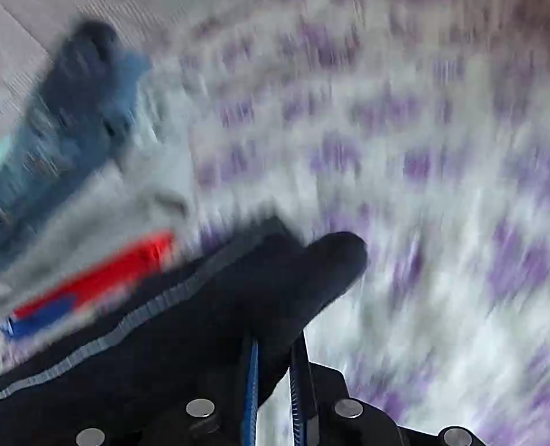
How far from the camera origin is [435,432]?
9.7cm

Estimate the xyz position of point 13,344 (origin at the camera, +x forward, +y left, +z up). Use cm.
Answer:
(24.4, 23.7, -10.4)

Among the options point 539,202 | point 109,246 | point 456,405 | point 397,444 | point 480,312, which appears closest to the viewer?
point 397,444

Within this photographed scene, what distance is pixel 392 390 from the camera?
0.115 metres

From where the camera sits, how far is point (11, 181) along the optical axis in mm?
224

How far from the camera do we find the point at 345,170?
0.228 metres

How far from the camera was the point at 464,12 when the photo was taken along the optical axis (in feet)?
1.061

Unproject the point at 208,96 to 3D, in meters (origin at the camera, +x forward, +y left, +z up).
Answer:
(0.402, 0.078, 0.152)

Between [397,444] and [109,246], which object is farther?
[109,246]

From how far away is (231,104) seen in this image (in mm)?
372

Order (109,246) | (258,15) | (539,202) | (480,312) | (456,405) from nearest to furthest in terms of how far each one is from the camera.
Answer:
1. (456,405)
2. (480,312)
3. (539,202)
4. (109,246)
5. (258,15)

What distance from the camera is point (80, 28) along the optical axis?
9.05 inches

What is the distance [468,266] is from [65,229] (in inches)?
11.08

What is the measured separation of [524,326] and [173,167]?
0.262 meters

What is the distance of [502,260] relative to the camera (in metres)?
0.135

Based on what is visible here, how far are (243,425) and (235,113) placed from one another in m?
0.330

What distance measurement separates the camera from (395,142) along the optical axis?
232 millimetres

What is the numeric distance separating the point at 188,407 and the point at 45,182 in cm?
23.0

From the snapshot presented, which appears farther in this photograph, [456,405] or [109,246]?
[109,246]

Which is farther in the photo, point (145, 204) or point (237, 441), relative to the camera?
point (145, 204)

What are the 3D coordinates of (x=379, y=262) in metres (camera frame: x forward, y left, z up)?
(0.163, -0.049, -0.018)

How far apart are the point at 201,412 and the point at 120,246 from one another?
0.717 feet

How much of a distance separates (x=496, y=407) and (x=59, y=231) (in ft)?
1.006
